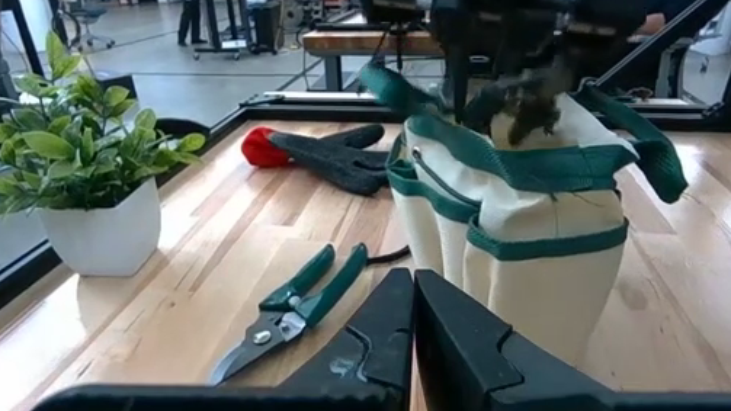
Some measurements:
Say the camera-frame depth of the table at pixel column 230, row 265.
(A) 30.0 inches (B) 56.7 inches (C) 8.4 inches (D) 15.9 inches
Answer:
(D)
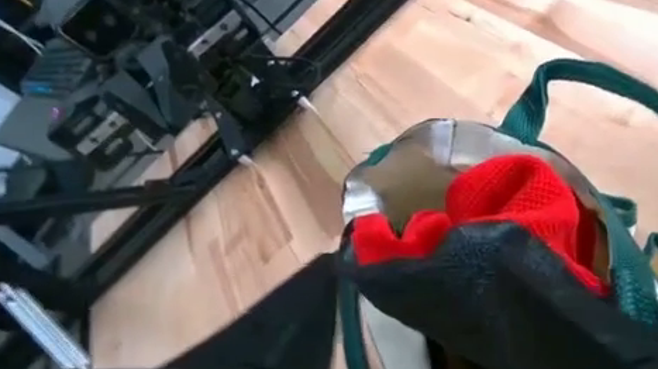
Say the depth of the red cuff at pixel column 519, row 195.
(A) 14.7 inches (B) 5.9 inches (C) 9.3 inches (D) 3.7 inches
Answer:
(B)
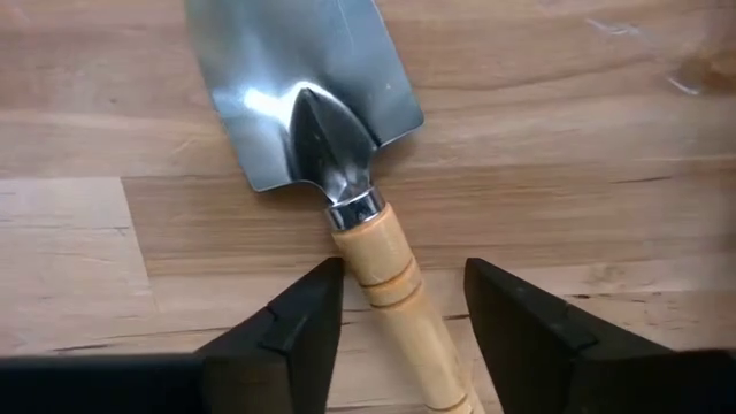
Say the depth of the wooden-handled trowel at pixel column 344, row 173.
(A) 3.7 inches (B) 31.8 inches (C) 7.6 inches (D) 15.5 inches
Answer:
(A)
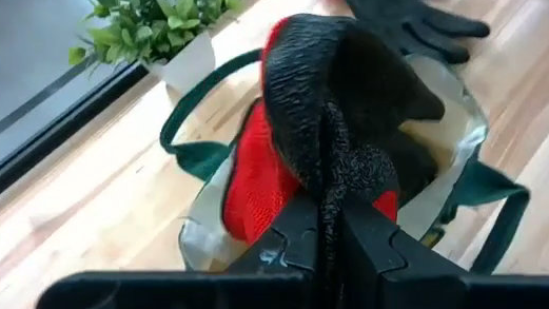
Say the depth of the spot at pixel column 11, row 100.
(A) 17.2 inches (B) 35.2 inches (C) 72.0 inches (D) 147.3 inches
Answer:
(C)
